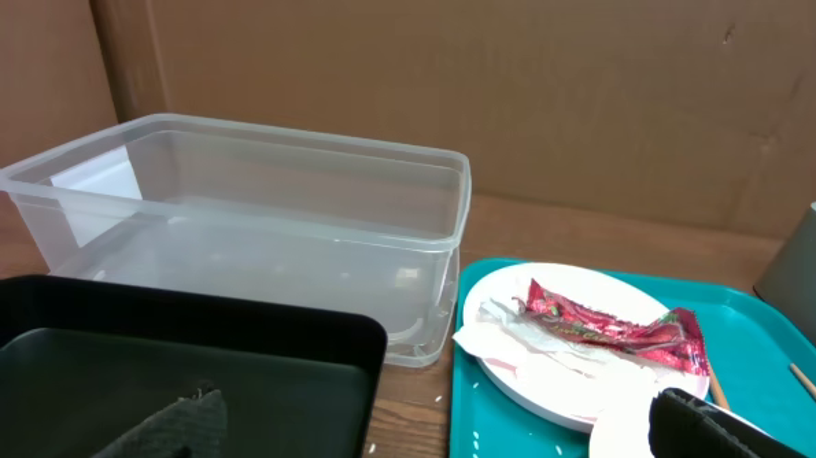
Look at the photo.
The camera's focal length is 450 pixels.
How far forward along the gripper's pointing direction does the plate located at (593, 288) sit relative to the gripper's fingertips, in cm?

28 centimetres

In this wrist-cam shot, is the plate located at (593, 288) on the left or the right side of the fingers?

right

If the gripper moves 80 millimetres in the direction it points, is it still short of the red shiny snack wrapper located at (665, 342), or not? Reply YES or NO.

YES

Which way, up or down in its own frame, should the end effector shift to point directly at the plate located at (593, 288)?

down

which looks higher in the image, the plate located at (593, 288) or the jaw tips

the plate located at (593, 288)

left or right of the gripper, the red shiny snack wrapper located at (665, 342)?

right

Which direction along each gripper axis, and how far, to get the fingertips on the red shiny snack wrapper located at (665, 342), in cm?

16 centimetres right, 12 centimetres down, 18 centimetres forward

